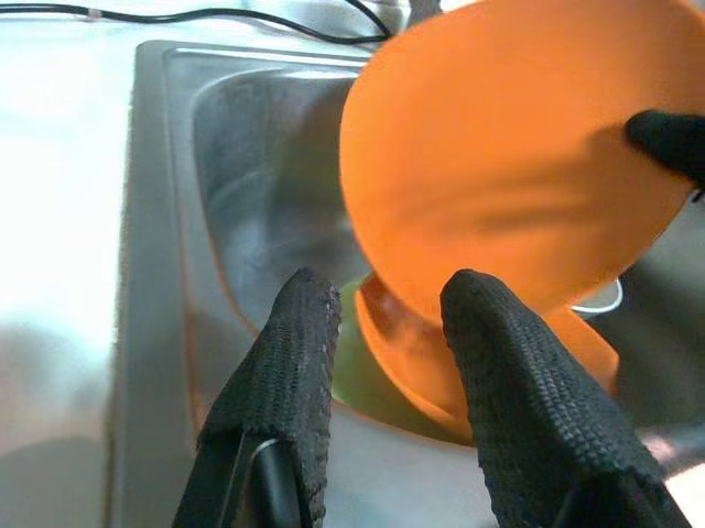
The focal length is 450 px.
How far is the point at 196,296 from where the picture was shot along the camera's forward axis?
0.543 feet

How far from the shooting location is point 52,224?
7.42 inches

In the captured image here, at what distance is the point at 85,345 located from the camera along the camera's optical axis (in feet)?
0.477

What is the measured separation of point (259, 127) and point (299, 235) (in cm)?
12.3

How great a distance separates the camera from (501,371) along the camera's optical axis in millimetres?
69

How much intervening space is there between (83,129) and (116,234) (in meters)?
0.107

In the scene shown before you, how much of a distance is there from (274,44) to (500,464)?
441 millimetres

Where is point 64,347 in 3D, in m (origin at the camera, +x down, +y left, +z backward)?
(0.025, 0.094, -0.144)

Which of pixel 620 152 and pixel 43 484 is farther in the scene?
pixel 620 152

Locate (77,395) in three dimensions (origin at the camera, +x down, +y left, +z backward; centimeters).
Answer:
(3.8, 8.2, -13.2)

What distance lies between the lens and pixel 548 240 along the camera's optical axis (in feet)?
0.735

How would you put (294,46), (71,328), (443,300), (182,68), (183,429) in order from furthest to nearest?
(294,46)
(182,68)
(71,328)
(183,429)
(443,300)

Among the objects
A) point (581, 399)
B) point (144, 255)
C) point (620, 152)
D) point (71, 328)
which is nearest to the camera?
point (581, 399)

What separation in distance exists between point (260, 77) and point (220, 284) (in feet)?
0.828

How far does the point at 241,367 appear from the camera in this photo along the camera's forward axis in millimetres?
68

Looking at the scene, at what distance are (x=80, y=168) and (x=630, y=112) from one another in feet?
0.903

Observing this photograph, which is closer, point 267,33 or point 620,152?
point 620,152

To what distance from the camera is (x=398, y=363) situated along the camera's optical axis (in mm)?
281

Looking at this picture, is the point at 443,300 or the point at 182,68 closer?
the point at 443,300

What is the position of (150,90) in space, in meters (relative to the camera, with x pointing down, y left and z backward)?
(-0.122, 0.138, -0.301)

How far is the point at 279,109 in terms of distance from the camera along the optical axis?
38.4 cm

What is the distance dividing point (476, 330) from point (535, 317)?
1.0cm

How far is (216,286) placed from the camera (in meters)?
0.172
